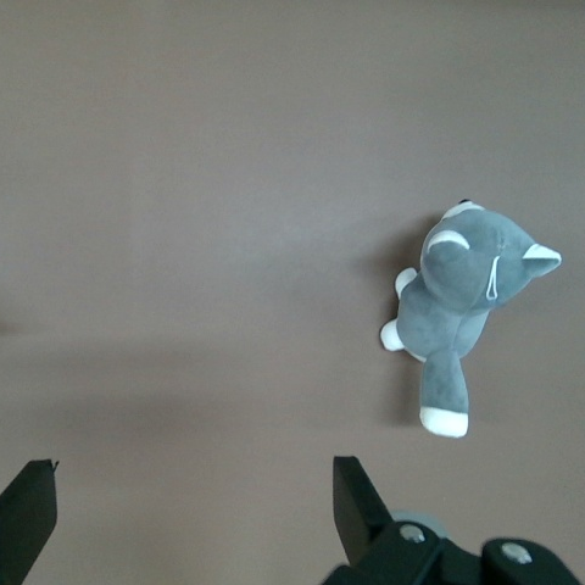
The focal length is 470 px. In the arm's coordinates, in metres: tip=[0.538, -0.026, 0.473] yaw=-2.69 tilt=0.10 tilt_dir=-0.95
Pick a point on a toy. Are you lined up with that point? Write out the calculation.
Toy: pixel (479, 258)
Going straight down, the gripper lands at: (220, 330)
Gap right in the picture ≈ 0.276 m
Gap up in the picture ≈ 0.086 m
Picture right, in the arm's axes = (cos(yaw), sin(yaw)) = (cos(-2.69), sin(-2.69)) = (-0.900, -0.436)
Picture up, in the arm's axes = (-sin(yaw), cos(yaw)) = (0.436, -0.900)
Move = gap right × picture right + gap up × picture up = 0.276 × (-0.900, -0.436) + 0.086 × (0.436, -0.900) = (-0.211, -0.198) m
Goal = tip + move = (0.538, -0.026) + (-0.211, -0.198) = (0.327, -0.224) m
Distance to move = √((-0.211)² + (-0.198)²) = 0.289 m
Lined up (within 0.02 m)? 0.289 ≥ 0.02, so no
